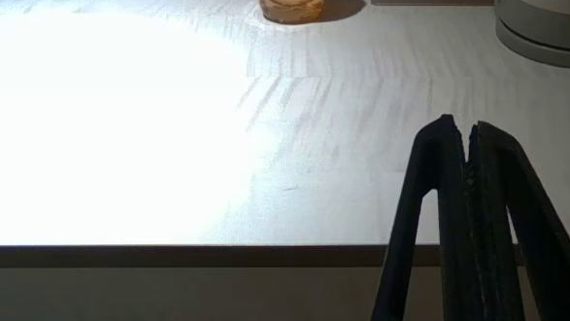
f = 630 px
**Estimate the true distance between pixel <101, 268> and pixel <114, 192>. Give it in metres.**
0.056 m.

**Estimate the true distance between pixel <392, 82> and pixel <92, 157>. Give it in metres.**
0.235 m.

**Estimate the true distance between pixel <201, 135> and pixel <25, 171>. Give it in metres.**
0.117 m.

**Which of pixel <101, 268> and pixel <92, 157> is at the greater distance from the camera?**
Pixel <92, 157>.

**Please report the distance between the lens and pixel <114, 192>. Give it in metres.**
0.447 m.

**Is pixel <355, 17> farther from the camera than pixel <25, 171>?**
Yes.

